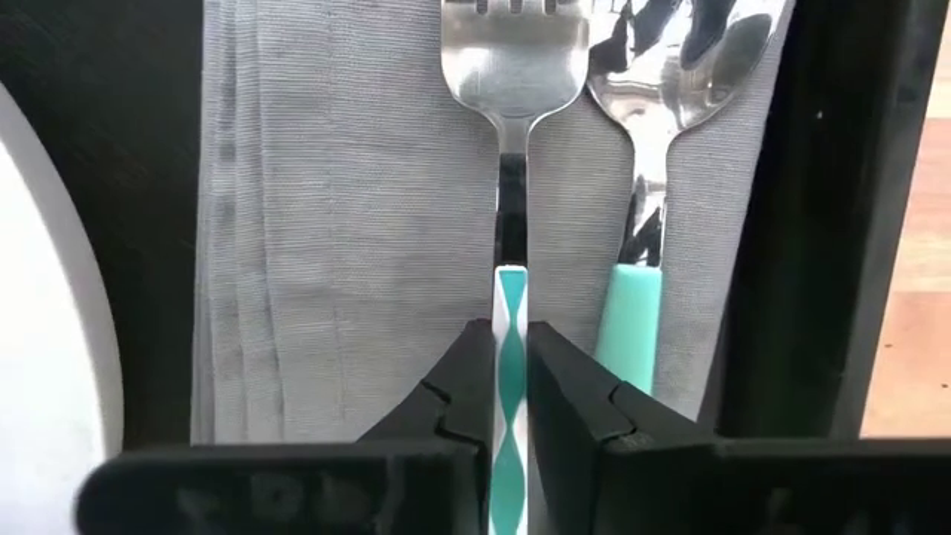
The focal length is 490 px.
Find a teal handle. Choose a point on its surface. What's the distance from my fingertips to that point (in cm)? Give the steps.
Where the fingertips would meet: pixel (518, 349), depth ≈ 10.9 cm
Teal handle: pixel (626, 354), depth ≈ 10.5 cm
Ahead = object depth - fingertip depth = 10.5 - 10.9 = -0.4 cm
Right of the fingertips ≈ 2.3 cm
Down from the fingertips ≈ 0.1 cm
Distance = √(ahead² + right² + down²) = √((-0.4)² + 2.3² + 0.1²) = 2.3 cm
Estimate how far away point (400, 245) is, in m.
0.11
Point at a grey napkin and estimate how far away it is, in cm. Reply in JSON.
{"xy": [345, 277], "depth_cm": 10.7}
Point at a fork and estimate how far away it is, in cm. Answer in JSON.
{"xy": [513, 52], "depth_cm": 9.2}
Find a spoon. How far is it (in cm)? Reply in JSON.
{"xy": [678, 49], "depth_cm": 9.4}
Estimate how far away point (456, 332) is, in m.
0.11
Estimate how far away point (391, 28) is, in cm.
9.4
